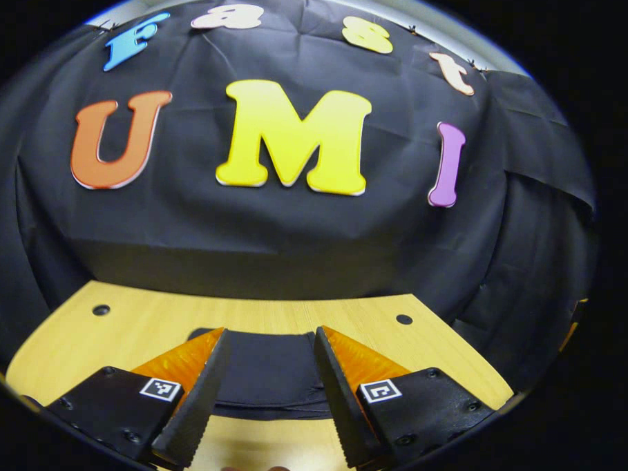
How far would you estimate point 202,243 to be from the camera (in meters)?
0.442

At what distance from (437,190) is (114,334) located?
0.874 m

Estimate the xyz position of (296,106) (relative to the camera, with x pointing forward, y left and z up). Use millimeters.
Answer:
(412, 25, 323)

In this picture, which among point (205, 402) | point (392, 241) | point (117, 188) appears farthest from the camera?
point (392, 241)

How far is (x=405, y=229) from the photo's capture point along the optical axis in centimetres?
55.2

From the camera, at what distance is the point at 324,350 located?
0.107 m

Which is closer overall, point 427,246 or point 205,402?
point 205,402

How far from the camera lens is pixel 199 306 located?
0.447m

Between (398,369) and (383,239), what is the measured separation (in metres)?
0.486

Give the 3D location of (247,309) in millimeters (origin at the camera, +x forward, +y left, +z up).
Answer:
(476, 152, -199)

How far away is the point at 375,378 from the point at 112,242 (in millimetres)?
613

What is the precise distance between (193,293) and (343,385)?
0.533 meters

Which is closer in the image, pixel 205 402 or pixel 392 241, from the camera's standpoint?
pixel 205 402

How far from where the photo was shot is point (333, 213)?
1.604 ft

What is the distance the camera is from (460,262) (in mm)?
627

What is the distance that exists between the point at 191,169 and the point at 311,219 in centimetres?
28.9

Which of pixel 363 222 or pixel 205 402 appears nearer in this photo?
pixel 205 402

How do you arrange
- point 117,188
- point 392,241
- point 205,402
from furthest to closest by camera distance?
point 392,241 > point 117,188 > point 205,402

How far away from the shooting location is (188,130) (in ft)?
1.218

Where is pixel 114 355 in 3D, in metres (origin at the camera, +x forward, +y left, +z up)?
(0.215, 0.348, -0.250)

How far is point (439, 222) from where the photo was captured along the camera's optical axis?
574 millimetres

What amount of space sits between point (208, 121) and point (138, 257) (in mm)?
407

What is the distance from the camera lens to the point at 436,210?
21.98 inches
